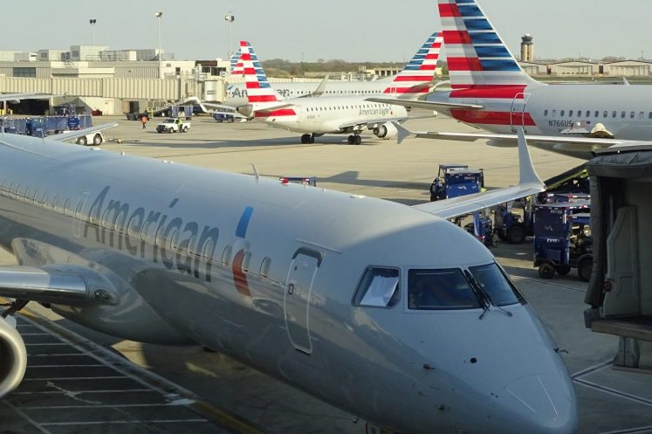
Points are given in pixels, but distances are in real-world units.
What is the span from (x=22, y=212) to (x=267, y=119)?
50.5 meters

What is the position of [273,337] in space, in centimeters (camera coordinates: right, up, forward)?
(-76, -174, 1454)

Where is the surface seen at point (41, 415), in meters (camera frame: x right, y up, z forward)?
(-5.12, -3.57, 18.13)

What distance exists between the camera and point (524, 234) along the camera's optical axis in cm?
3532

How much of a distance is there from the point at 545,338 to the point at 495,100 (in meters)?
34.6

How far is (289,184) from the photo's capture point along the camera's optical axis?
1811 centimetres

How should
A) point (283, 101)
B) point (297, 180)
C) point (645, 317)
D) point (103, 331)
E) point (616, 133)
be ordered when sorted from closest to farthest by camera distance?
point (645, 317), point (103, 331), point (297, 180), point (616, 133), point (283, 101)

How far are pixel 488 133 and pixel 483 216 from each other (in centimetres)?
1470

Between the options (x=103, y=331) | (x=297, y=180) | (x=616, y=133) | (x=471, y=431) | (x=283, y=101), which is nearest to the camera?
(x=471, y=431)

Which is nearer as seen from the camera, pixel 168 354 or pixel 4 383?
pixel 4 383

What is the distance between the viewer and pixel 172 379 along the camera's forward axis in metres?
20.2

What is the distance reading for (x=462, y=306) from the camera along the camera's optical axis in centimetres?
1251

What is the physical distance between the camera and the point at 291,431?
17102mm

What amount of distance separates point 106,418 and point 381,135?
62.9 m

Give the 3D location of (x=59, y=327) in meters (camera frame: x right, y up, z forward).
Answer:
(-6.51, -2.71, 24.60)

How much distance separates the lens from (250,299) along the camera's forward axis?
15032mm

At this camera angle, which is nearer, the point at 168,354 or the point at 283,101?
the point at 168,354

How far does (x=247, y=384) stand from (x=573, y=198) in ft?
55.7

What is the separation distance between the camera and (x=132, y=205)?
1967 cm

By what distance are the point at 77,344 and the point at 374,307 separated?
40.0 ft

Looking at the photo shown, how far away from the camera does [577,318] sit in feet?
81.5

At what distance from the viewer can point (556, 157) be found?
61.8 metres

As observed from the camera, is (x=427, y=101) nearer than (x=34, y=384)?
No
